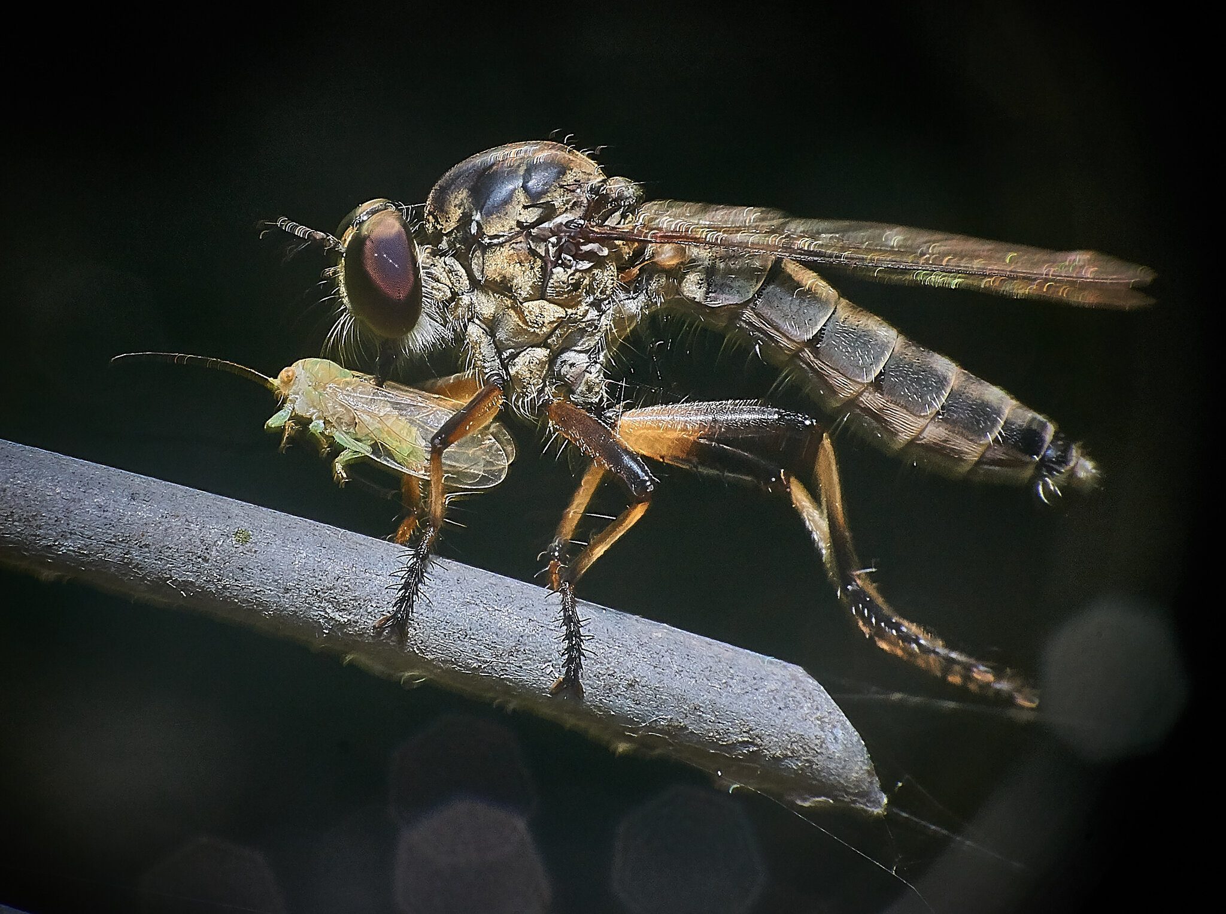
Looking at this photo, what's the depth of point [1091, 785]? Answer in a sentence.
Relative to the camera, point [1091, 785] sits at a depth of 0.014 metres.
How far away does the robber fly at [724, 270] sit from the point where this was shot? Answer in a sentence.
The distance from the camera to the robber fly at [724, 270] is 0.018 metres.
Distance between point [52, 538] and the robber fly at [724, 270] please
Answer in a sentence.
The direct distance between point [52, 538] and the robber fly at [724, 270] works out to 0.011 metres.
